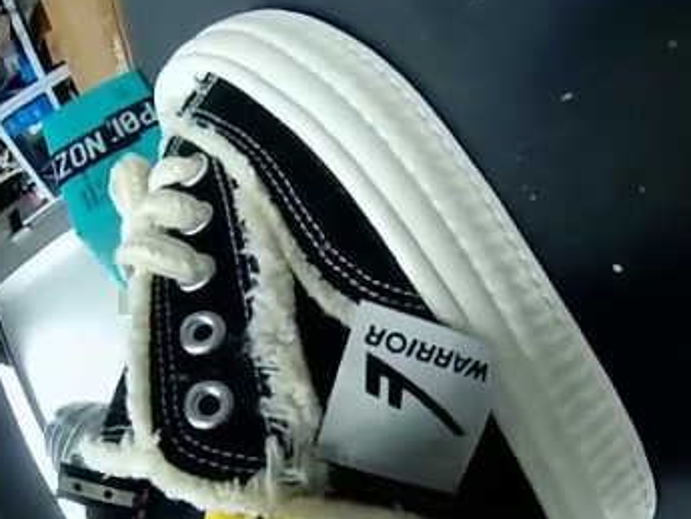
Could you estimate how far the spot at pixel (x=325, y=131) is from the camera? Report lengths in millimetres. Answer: approx. 106 mm
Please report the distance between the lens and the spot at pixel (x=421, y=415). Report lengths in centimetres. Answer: approx. 8.5 cm
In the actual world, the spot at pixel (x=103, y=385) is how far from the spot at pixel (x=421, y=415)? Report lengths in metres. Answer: approx. 3.628 m
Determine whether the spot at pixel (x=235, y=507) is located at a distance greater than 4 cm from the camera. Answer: yes
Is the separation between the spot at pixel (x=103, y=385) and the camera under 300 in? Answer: yes
